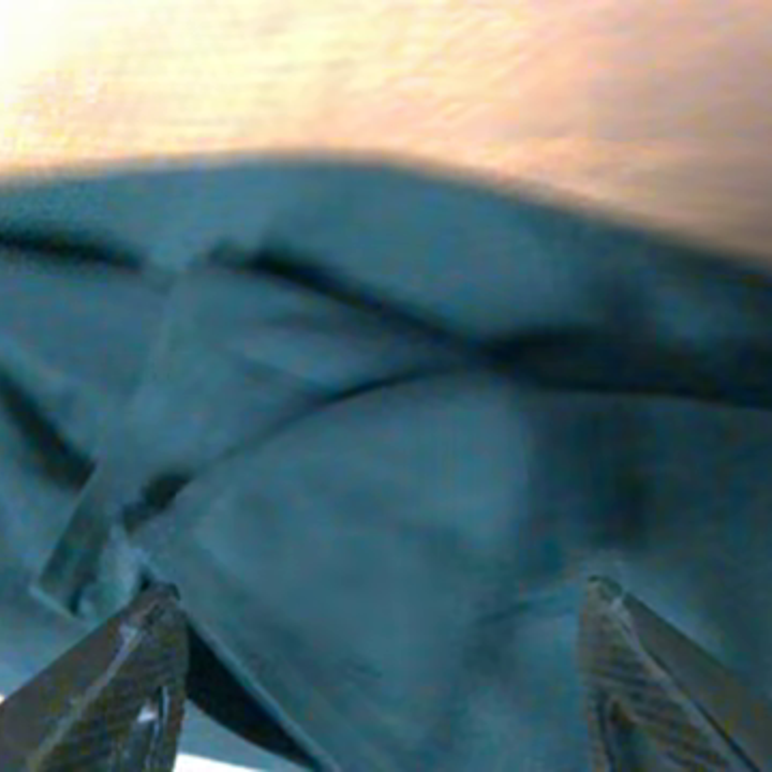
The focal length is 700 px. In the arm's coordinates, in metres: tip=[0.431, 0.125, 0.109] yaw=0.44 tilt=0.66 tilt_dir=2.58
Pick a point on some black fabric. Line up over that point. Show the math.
Black fabric: pixel (241, 374)
Going straight down, the gripper lands at: (513, 559)
Gap right in the picture: about -0.085 m
Gap up in the picture: about 0.052 m
Picture right, in the arm's axes = (cos(yaw), sin(yaw)) = (cos(0.44), sin(0.44)) = (0.905, 0.426)
Picture up, in the arm's axes = (-sin(yaw), cos(yaw)) = (-0.426, 0.905)
Move = gap right * picture right + gap up * picture up = -0.085 * (0.905, 0.426) + 0.052 * (-0.426, 0.905) = (-0.099, 0.011) m
Goal = tip + move = (0.431, 0.125) + (-0.099, 0.011) = (0.332, 0.136) m
Length of the move = sqrt((-0.099)^2 + 0.011^2) = 0.100 m
Lined up to begin with (within 0.02 m)? 0.100 >= 0.02, so no
